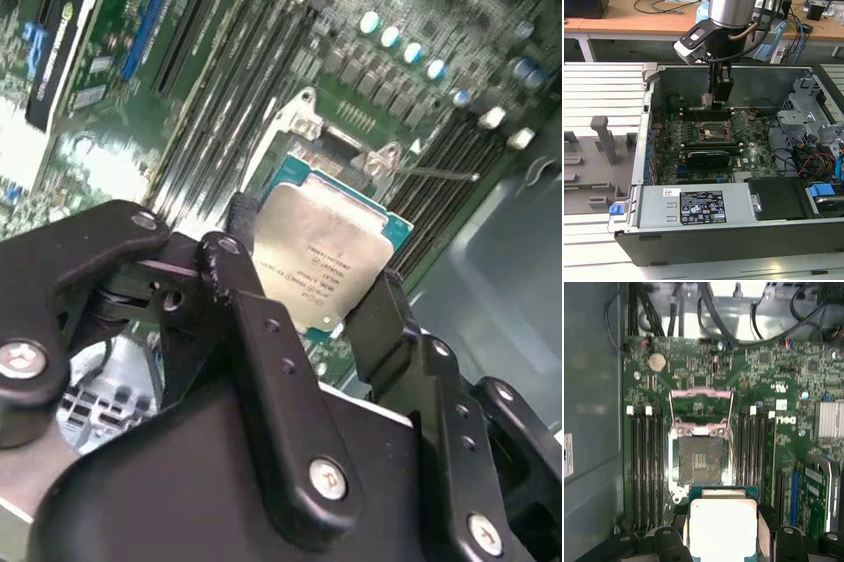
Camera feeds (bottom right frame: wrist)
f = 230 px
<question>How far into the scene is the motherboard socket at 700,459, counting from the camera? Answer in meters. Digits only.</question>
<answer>0.273</answer>
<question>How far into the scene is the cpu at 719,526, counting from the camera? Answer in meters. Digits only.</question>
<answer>0.139</answer>
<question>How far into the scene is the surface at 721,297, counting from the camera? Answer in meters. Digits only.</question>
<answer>0.187</answer>
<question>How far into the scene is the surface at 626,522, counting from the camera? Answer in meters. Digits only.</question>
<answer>0.279</answer>
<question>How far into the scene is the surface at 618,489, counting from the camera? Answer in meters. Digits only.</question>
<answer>0.274</answer>
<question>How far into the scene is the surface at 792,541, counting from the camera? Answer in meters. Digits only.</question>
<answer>0.093</answer>
